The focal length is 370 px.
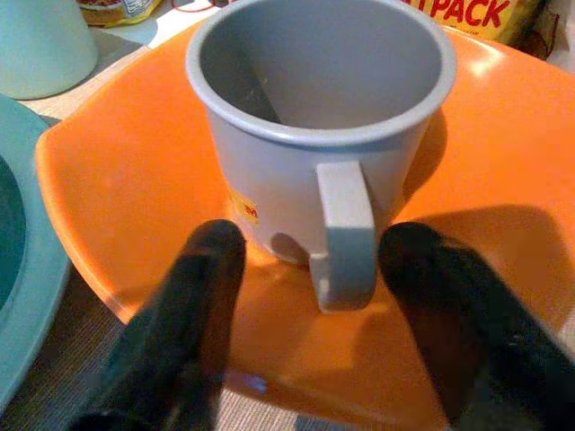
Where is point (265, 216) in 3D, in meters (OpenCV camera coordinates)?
(-0.007, 0.002, 0.126)

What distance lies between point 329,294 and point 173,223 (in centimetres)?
7.4

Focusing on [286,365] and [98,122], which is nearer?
[286,365]

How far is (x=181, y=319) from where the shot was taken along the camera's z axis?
0.063 m

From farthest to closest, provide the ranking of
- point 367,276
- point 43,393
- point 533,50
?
point 533,50 → point 43,393 → point 367,276

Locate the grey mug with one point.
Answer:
(314, 116)

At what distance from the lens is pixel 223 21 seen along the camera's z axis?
0.115 metres

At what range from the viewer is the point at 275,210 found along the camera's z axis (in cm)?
11.9

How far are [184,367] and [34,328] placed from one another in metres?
0.082

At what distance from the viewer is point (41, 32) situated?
0.660ft

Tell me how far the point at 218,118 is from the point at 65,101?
0.585 ft

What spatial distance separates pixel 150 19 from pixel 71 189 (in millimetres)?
211

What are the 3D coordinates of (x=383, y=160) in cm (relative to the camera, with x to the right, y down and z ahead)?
(2.6, -1.4, 9.9)

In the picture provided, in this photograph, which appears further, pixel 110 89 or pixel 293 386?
pixel 110 89

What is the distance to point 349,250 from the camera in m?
0.084

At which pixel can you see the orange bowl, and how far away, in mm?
(116,189), 131 mm

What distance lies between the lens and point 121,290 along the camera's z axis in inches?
4.16

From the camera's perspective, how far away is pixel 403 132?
93 millimetres

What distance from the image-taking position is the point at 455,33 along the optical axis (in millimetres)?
159
